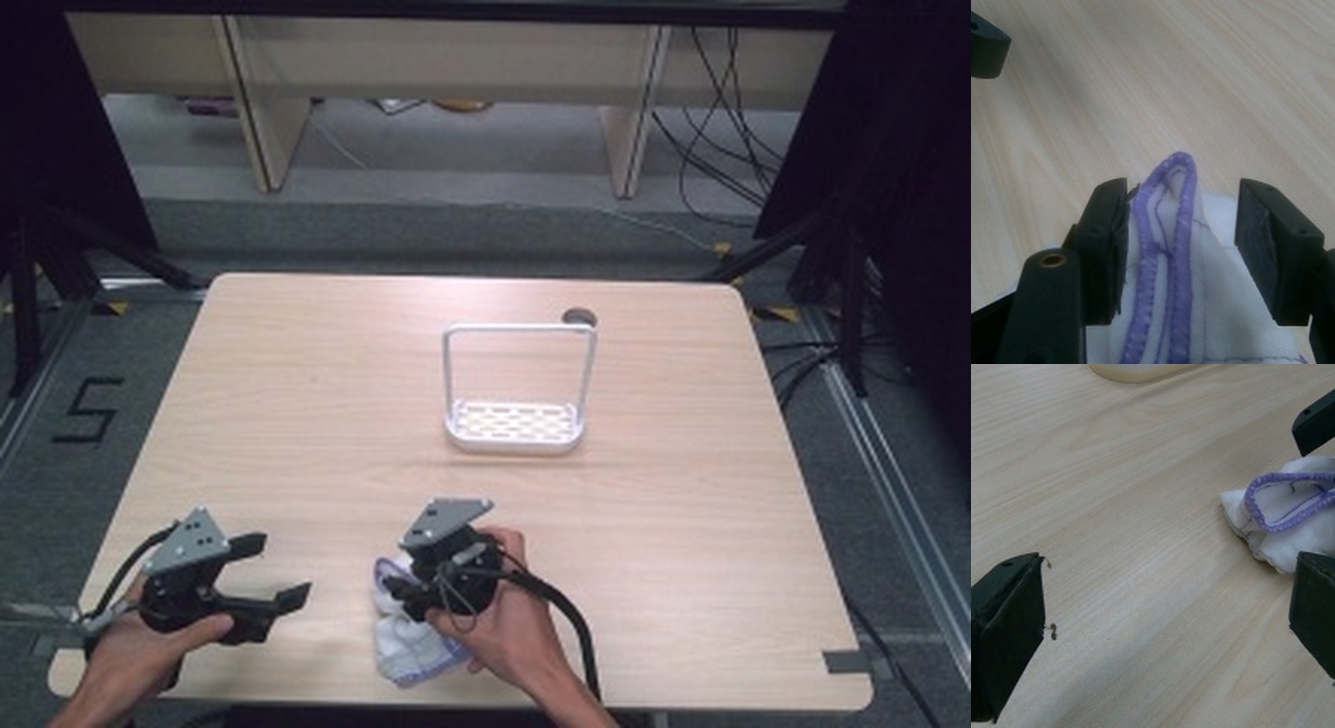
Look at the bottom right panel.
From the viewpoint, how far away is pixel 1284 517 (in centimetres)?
17.2

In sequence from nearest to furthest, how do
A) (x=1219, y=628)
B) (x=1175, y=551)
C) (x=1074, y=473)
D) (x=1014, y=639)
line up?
(x=1014, y=639), (x=1219, y=628), (x=1175, y=551), (x=1074, y=473)

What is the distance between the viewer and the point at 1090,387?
0.906 feet

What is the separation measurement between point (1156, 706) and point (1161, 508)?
11.3 cm

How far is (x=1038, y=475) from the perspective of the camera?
0.668ft

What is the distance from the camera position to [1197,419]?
272 mm

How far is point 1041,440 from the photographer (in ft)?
0.735

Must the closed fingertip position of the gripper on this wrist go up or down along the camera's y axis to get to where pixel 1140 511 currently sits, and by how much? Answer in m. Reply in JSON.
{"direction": "up", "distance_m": 0.028}

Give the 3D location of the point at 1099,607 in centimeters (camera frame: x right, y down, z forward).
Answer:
(-2.6, 3.0, 15.8)

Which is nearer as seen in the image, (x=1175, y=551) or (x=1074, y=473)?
(x=1175, y=551)

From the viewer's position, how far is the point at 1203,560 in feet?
0.610

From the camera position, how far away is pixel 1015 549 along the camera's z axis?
0.168 m

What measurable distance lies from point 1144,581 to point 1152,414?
0.514 feet

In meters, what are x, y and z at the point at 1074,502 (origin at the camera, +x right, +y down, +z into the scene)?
(-0.047, -0.026, 0.195)

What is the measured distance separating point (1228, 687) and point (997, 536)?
0.136 meters

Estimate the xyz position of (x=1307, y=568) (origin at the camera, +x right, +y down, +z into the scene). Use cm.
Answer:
(4.0, 0.6, 8.7)

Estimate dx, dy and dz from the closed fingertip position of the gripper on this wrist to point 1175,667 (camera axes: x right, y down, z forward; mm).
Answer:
(4, 47, 33)

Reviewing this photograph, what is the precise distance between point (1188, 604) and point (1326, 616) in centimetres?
9.2

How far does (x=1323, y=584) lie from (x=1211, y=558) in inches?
4.24

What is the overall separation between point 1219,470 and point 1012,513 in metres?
0.141

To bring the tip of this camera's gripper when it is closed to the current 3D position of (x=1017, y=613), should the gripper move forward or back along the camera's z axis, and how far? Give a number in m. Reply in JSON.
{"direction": "back", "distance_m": 0.037}

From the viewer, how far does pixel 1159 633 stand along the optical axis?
0.155 m

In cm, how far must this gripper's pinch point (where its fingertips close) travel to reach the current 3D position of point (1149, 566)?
6.4

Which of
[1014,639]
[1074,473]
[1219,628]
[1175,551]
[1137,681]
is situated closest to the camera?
[1014,639]

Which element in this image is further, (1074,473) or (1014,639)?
(1074,473)

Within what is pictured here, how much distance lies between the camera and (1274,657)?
0.158 meters

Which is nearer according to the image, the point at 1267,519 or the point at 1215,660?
the point at 1215,660
